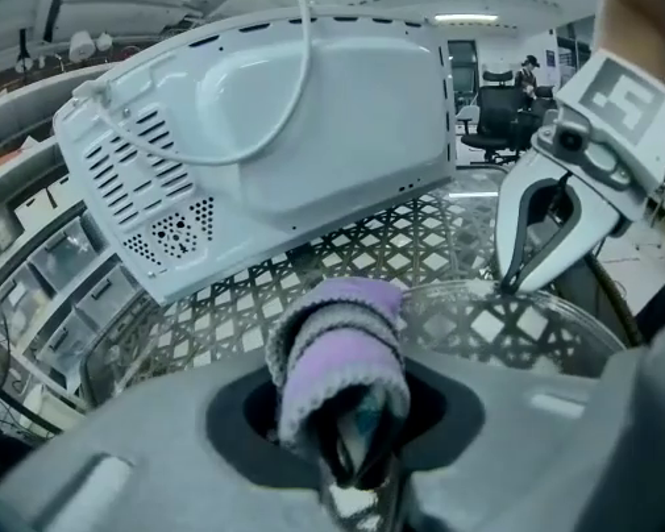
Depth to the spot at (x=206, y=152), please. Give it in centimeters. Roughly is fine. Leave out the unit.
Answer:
14
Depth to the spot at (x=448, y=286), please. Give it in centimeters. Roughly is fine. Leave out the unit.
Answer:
17
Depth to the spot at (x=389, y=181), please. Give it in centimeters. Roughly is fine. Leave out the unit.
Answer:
23
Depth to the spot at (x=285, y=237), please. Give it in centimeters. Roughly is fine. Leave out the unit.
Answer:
22
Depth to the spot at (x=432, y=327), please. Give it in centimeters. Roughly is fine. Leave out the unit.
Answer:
15
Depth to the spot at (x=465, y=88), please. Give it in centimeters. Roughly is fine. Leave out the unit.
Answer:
238
